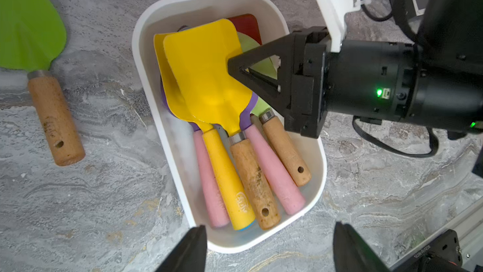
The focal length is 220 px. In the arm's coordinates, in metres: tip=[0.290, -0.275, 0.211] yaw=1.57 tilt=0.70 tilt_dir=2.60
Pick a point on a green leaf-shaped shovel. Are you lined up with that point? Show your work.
Green leaf-shaped shovel: pixel (12, 27)
Spot straight below the gripper: (212, 175)
Error right in the picture ≈ -0.183 m
Error up in the picture ≈ 0.135 m
Picture right, in the arm's axes = (cos(yaw), sin(yaw)) = (cos(1.57), sin(1.57)) = (0.001, 1.000)
Picture up, in the arm's axes = (-sin(yaw), cos(yaw)) = (-1.000, 0.001)
Move = error right × picture right + error up × picture up = -0.183 × (0.001, 1.000) + 0.135 × (-1.000, 0.001) = (-0.135, -0.183) m
Goal = tip + move = (0.290, -0.275) + (-0.135, -0.183) = (0.155, -0.458) m
Length of the move = √((-0.135)² + (-0.183)²) = 0.227 m
Lined up (within 0.02 m)? 0.227 ≥ 0.02, so no
